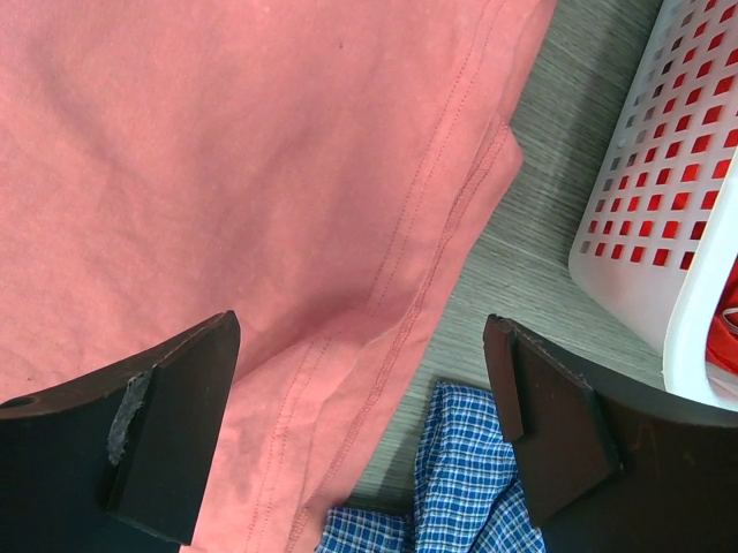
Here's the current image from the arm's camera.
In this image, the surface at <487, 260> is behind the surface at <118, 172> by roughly 54 millimetres.
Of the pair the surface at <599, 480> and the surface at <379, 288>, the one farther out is the surface at <379, 288>.
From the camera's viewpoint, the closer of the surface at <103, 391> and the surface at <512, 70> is the surface at <103, 391>.
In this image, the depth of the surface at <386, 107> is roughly 199 millimetres.
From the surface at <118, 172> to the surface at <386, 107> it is 114 millimetres.
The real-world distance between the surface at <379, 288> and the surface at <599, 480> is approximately 143 millimetres.
